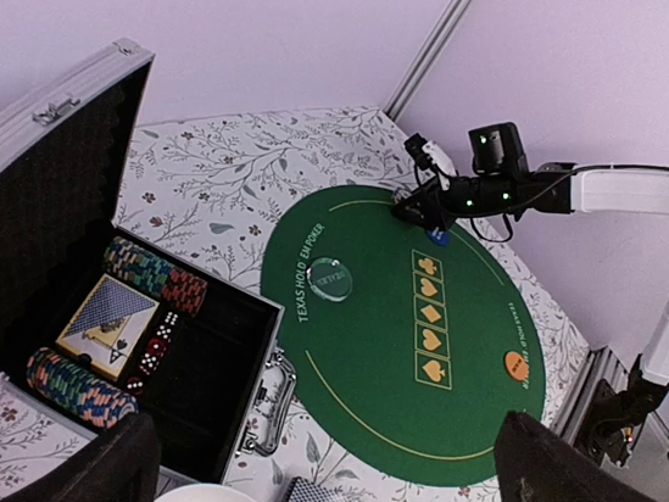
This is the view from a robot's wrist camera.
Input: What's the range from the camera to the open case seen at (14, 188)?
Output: ~19.1cm
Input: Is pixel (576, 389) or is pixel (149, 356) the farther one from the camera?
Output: pixel (576, 389)
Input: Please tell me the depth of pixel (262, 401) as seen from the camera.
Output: ~38.9cm
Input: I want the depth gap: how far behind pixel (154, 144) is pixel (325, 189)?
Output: ~10.3cm
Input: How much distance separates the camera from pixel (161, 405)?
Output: ~33.3cm
